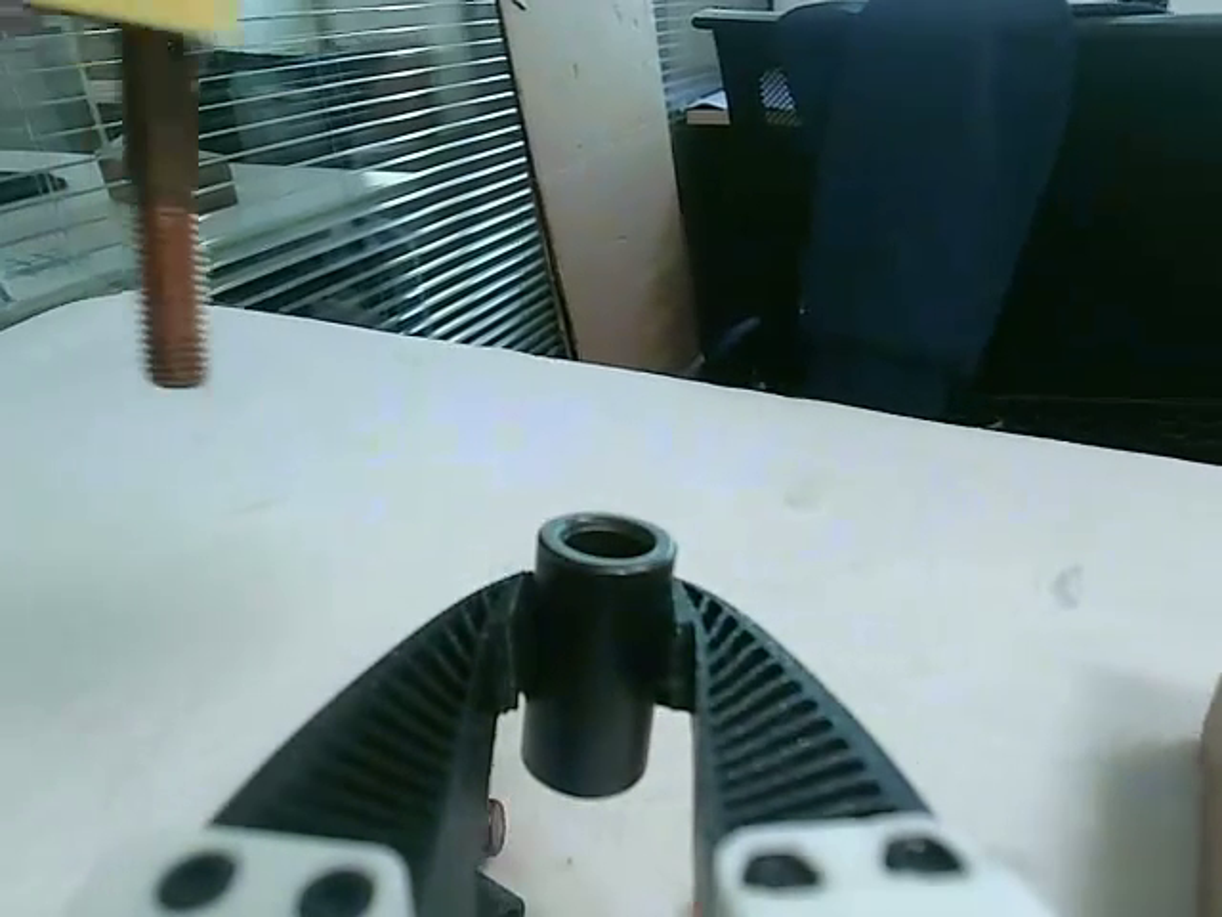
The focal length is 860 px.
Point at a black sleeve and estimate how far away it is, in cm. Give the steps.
Pixel: (598, 711)
Opposite edges: (587, 797), (604, 515)
Apparent size = sqrt((604 - 587)**2 + (797 - 515)**2) = 283 px
Real size ~ 4.1 cm
Depth = focal length * real size / apparent size = 860 * 4.1 / 283 = 12.5 cm
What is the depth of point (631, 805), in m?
0.264
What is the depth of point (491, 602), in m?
0.121
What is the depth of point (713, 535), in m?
0.388
